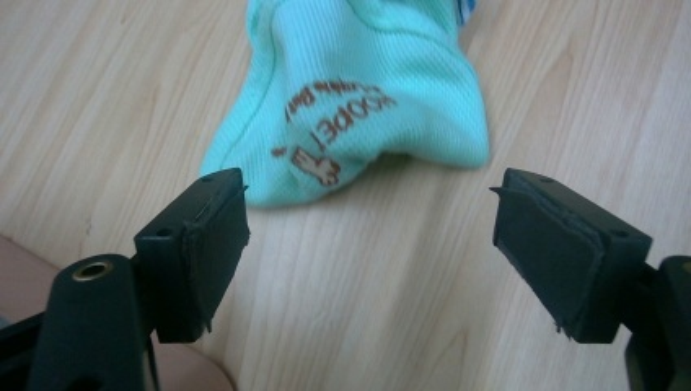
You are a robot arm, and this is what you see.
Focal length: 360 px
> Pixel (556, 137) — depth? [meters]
0.165m
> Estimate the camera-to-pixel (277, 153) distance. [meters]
0.175m
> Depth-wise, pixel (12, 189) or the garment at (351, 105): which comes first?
the garment at (351, 105)
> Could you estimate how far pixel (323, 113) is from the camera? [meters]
0.140m
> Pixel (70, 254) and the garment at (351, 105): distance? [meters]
0.211m
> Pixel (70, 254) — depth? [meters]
0.226m
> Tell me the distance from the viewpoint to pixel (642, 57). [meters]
0.163m
